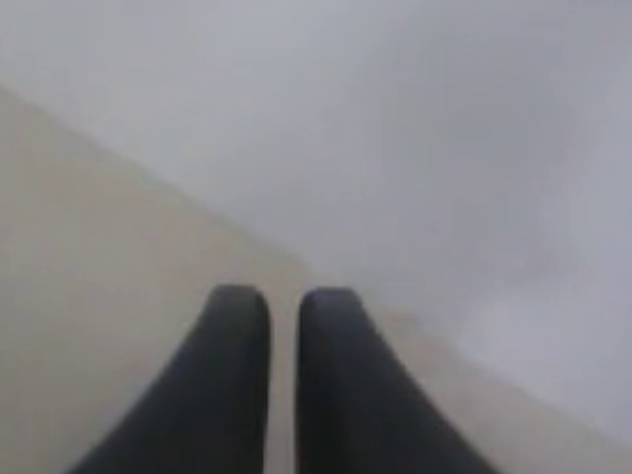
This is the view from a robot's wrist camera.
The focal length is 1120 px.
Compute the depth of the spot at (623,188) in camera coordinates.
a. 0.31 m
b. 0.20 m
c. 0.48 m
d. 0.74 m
d
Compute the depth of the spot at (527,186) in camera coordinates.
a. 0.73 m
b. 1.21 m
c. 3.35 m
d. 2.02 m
a
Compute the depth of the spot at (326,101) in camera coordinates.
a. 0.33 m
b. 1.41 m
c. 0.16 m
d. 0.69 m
d
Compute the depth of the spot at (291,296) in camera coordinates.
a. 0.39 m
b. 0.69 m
b
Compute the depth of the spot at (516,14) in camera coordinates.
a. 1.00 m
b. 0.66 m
b
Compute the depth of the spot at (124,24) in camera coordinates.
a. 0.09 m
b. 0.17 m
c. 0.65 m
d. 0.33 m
c
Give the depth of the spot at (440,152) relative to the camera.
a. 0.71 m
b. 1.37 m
a
